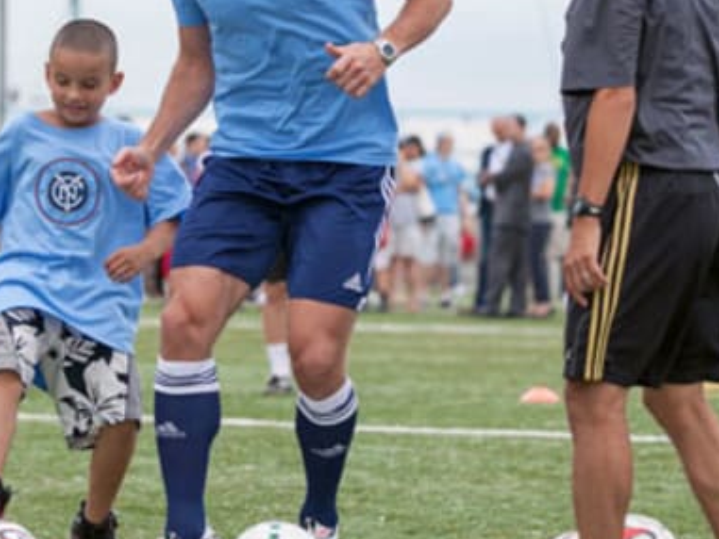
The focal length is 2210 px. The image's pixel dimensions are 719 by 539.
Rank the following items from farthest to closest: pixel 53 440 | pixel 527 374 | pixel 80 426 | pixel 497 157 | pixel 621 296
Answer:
1. pixel 497 157
2. pixel 527 374
3. pixel 53 440
4. pixel 80 426
5. pixel 621 296

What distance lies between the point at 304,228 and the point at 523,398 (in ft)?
21.9

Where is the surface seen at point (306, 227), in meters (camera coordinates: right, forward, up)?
(-0.14, 6.06, 0.12)

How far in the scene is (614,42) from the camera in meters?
5.14

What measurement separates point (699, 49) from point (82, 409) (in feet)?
7.13

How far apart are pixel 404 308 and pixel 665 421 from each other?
20.9 meters

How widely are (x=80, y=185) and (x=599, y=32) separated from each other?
2.00 m

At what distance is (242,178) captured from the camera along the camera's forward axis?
610 centimetres

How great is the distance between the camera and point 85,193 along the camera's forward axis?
21.5 ft

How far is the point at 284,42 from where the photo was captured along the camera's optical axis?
6.05m

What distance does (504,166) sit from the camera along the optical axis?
22729 mm

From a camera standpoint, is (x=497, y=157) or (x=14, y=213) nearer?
(x=14, y=213)

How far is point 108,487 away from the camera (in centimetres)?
627

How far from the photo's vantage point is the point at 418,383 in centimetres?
1381

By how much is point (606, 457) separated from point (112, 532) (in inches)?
64.1

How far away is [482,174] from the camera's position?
78.7ft

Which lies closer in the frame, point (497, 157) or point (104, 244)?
point (104, 244)

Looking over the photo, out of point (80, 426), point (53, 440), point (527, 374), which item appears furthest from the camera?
point (527, 374)

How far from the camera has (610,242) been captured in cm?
525

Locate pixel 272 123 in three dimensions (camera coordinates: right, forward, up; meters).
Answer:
(-0.24, 6.06, 0.40)

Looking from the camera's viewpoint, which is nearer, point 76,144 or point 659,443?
point 76,144

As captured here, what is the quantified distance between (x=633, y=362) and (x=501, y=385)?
28.0ft

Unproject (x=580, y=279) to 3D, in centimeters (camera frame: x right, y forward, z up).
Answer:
(51, 518, -2)
